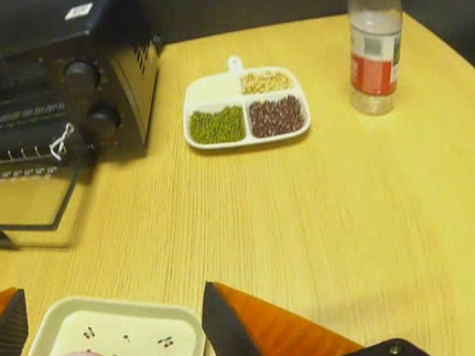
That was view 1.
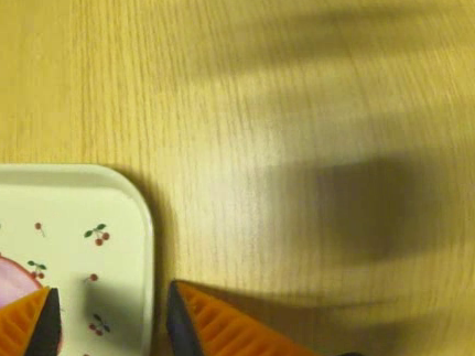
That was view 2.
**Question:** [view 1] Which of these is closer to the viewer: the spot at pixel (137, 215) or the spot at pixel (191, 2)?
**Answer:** The nearer one is the spot at pixel (137, 215).

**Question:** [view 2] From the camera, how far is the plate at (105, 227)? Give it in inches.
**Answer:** About 6.1 in.

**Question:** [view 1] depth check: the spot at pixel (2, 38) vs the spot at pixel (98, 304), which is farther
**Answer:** My answer is the spot at pixel (2, 38).

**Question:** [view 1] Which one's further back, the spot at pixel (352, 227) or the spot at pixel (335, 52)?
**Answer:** The spot at pixel (335, 52) is the farther one.

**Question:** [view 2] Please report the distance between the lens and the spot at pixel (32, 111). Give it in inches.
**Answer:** 6.5 in or so.

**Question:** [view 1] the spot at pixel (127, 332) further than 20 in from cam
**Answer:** nope

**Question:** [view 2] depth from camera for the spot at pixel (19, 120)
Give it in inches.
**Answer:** I'd estimate 6.5 in.

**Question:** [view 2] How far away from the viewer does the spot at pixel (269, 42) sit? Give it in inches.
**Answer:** Around 5.8 in.

